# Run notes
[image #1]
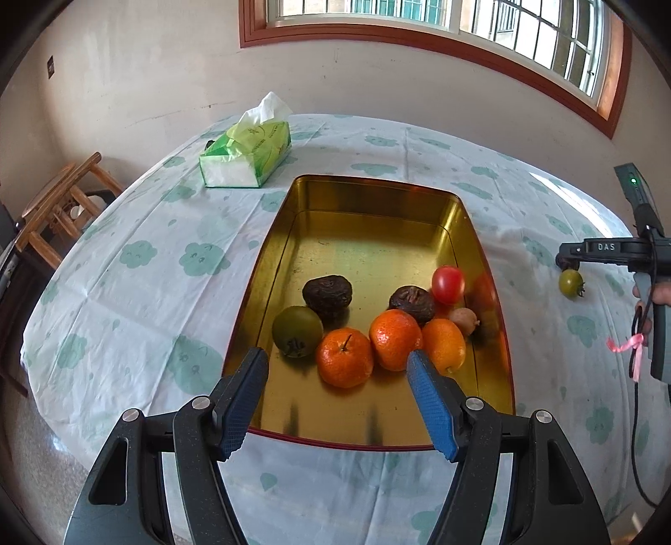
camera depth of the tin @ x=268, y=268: 20.1 cm
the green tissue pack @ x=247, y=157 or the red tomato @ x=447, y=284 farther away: the green tissue pack
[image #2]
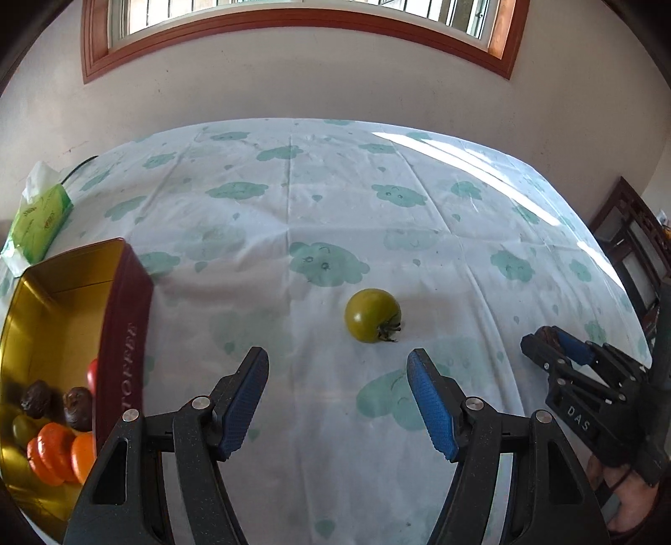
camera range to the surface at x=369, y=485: 11.7 cm
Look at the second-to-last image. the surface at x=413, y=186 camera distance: 24.4 cm
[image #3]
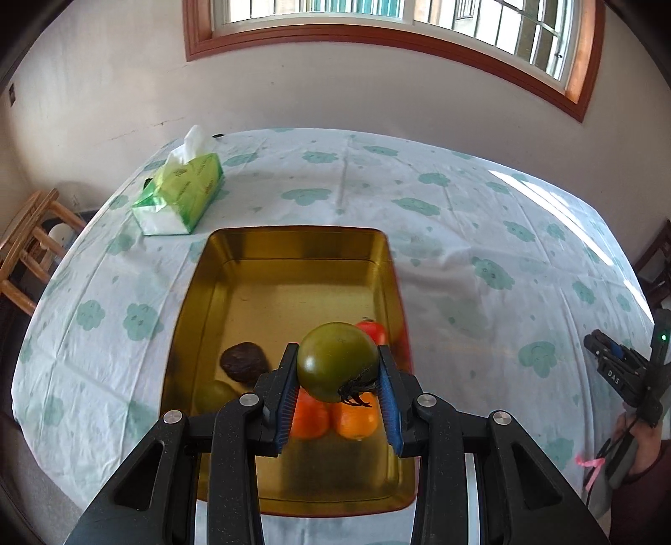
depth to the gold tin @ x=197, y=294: 20.7 cm
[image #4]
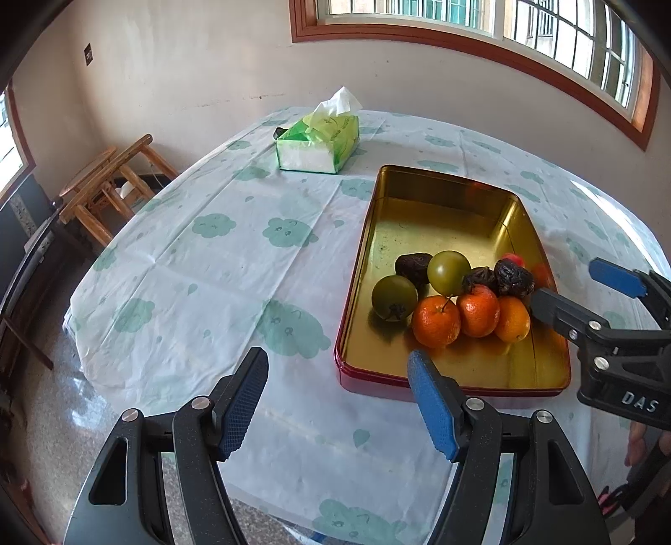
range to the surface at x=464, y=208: 28.3 cm
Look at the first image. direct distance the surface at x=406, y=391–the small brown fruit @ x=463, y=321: 7.0 cm
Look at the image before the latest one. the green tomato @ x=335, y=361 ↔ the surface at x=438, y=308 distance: 18.7 cm
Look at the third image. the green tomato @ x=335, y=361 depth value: 9.5 cm
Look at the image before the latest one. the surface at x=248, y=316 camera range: 23.4 cm
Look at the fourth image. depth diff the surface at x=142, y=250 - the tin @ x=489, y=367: 9.7 cm
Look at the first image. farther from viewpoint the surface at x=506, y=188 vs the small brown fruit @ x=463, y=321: the surface at x=506, y=188
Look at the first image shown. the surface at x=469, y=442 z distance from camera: 5.6 cm
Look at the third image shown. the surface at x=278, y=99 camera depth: 70.9 cm
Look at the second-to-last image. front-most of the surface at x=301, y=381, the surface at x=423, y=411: the surface at x=423, y=411
